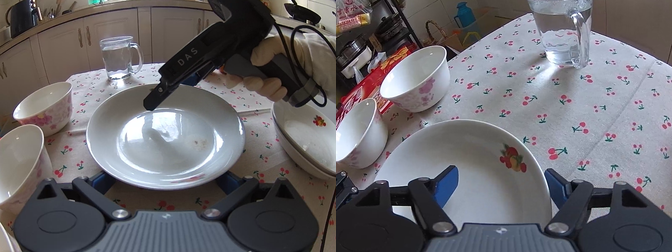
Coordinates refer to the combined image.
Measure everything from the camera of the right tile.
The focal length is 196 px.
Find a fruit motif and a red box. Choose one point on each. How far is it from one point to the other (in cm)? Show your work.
Fruit motif: pixel (513, 158), depth ≈ 14.4 cm
Red box: pixel (358, 95), depth ≈ 45.7 cm
Gap across the image ≈ 44.3 cm
Depth gap = 45.7 − 14.4 = 31.3 cm
Distance = √(gap across the image² + depth gap²) = √(44.3² + 31.3²) = 54.2 cm
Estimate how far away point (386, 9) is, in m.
1.113
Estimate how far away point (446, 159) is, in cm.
17.2
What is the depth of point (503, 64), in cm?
27.4
